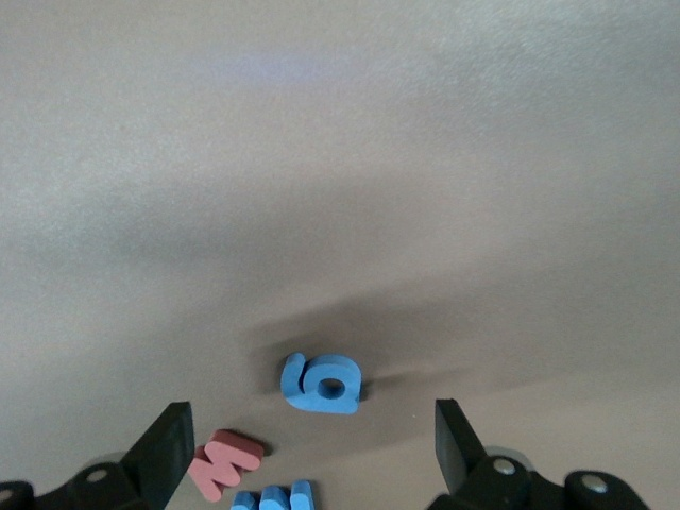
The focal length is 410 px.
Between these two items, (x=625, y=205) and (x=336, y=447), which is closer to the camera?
(x=625, y=205)

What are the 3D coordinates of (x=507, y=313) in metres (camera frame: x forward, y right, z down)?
(0.164, 0.066, 0.023)

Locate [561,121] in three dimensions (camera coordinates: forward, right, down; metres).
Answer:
(0.142, 0.076, -0.047)

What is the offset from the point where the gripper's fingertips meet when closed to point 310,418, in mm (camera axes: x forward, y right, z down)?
(19, -3, 12)

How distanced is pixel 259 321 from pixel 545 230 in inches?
4.63

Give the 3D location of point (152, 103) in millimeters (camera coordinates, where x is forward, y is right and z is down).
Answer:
(147, -68, -55)

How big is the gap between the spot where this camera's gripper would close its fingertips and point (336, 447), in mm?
37

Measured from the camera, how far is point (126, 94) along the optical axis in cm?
14.6

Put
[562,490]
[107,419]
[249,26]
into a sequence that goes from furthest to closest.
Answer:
[107,419]
[249,26]
[562,490]

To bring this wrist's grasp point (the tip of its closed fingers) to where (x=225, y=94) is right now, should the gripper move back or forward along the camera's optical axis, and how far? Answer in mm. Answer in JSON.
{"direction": "back", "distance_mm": 19}

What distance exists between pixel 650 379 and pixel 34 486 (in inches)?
11.42

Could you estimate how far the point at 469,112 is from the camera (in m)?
0.14

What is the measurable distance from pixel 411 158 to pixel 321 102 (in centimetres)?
3.8

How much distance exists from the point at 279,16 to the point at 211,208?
72mm

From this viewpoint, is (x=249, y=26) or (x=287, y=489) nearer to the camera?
(x=249, y=26)

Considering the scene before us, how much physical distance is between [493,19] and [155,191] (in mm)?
134

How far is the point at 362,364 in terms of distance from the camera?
17.4 centimetres

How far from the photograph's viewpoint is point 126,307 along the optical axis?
0.17 meters

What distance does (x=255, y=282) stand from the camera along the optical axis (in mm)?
165

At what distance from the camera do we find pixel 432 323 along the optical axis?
0.17m

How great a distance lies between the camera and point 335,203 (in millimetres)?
154

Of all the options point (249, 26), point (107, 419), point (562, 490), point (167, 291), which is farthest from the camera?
point (107, 419)

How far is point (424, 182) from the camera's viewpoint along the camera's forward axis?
0.15 m

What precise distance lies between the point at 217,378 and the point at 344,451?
2.63 inches

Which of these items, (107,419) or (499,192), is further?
(107,419)

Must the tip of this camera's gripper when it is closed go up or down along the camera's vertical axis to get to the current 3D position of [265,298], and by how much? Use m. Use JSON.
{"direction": "up", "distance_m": 0.043}

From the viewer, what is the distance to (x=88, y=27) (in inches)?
5.53
